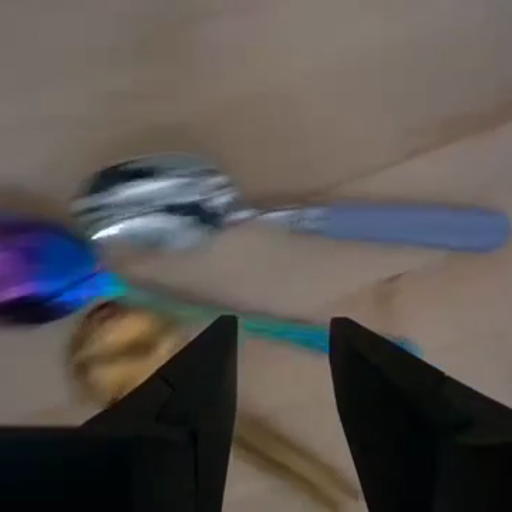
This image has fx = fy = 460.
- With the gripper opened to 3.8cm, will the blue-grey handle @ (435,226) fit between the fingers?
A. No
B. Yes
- B
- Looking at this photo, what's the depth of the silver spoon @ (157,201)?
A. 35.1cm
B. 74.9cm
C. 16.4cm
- C
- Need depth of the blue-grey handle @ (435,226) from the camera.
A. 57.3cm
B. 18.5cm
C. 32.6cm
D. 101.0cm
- B
